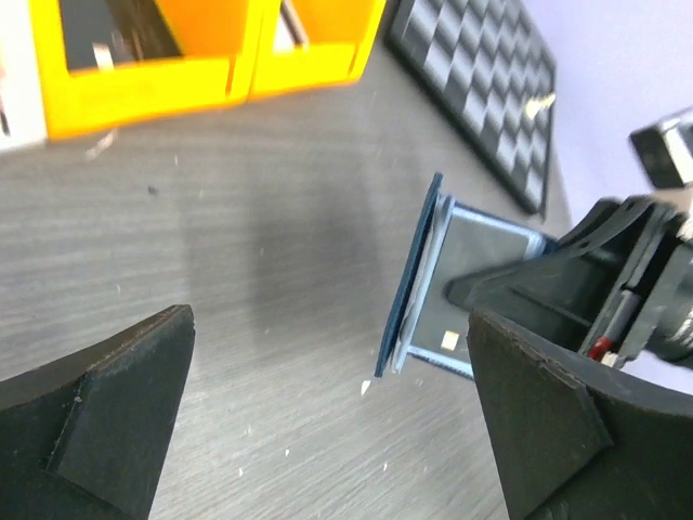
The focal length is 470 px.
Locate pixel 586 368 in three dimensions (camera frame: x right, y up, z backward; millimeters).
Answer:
(48, -22, -95)

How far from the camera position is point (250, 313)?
0.979 feet

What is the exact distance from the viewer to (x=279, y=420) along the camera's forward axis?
0.298 m

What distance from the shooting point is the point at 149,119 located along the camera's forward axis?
274 mm

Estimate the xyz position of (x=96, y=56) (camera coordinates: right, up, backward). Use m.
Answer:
(-0.136, 0.111, -0.251)

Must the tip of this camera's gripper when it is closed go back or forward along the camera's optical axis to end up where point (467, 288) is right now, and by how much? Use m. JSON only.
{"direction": "forward", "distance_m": 0.129}

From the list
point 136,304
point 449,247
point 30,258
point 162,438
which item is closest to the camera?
point 162,438

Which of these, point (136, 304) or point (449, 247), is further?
point (449, 247)

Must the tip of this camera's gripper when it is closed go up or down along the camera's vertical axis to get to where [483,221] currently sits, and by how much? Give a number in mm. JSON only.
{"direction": "up", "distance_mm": 42}

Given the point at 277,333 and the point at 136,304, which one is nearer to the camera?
the point at 136,304

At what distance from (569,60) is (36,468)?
33.29 inches

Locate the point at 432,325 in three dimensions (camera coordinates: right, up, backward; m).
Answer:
(0.052, -0.040, -0.287)

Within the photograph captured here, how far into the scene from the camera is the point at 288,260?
0.328 m

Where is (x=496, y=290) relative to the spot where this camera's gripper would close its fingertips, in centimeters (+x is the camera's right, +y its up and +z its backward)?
(9.4, 0.0, -12.8)

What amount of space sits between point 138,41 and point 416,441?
0.350 meters

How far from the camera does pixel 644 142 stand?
0.943 ft

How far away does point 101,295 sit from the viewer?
0.238 metres

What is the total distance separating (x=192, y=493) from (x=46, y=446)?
0.678ft

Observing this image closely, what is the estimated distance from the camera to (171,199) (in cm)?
27.5

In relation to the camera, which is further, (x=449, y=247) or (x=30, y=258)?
(x=449, y=247)

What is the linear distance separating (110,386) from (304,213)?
0.852 ft

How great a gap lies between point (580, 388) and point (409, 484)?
326 mm

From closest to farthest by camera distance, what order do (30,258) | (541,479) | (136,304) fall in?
1. (541,479)
2. (30,258)
3. (136,304)

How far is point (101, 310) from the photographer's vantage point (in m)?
0.237

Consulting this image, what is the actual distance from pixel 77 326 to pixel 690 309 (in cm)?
32.2

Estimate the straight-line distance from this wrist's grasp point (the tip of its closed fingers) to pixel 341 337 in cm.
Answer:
20.4

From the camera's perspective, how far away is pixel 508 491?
0.117 m
